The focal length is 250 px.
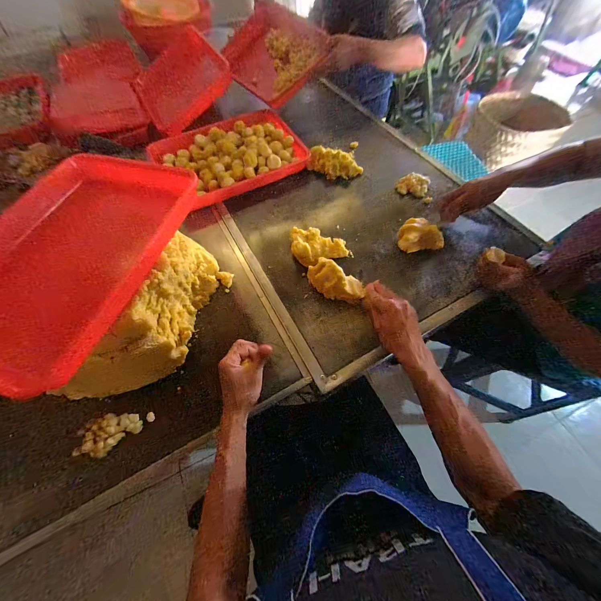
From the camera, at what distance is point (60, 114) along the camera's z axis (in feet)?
2.417

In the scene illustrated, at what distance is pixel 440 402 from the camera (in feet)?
1.296

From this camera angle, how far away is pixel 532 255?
0.566m

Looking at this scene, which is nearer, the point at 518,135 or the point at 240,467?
the point at 240,467

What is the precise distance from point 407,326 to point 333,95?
0.894 m

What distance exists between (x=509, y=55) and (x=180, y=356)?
2.905 meters

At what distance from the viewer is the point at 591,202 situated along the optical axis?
92.6 cm

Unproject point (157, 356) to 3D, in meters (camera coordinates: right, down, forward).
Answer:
(-0.247, 0.097, 0.435)

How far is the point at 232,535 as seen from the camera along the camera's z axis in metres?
0.344

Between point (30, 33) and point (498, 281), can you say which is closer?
point (498, 281)

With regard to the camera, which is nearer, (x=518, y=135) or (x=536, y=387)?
(x=536, y=387)

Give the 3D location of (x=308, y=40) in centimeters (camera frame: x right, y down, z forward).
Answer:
(2.4, -80.7, 78.3)

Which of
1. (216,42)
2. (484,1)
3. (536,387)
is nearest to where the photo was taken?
(536,387)

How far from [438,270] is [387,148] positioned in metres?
0.463

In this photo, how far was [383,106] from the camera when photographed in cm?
107.3

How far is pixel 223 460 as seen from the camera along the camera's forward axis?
373 millimetres

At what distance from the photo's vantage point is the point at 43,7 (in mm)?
1175

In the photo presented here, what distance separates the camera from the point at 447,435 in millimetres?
394

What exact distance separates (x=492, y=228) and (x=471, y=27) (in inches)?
60.22

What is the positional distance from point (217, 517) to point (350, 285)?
0.426m

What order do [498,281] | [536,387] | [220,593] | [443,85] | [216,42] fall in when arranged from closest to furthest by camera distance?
[220,593]
[498,281]
[536,387]
[216,42]
[443,85]

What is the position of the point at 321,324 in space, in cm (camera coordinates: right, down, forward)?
(4.3, 4.8, 51.1)

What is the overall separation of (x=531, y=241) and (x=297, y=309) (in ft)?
1.817
